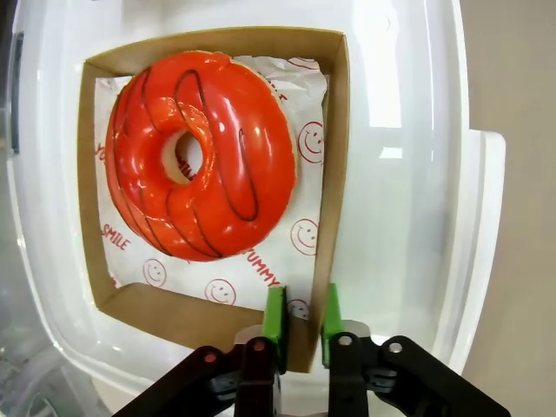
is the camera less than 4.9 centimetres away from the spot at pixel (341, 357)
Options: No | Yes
No

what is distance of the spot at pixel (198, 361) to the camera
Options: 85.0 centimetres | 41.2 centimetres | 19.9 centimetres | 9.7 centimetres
9.7 centimetres

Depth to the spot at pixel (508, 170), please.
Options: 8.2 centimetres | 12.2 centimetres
12.2 centimetres

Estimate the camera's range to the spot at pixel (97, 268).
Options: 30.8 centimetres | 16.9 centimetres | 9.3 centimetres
16.9 centimetres

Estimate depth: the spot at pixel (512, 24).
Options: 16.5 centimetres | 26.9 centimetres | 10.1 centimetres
10.1 centimetres

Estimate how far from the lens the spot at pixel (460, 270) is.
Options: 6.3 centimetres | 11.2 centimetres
11.2 centimetres

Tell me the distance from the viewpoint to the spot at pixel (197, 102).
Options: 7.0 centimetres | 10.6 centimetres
10.6 centimetres

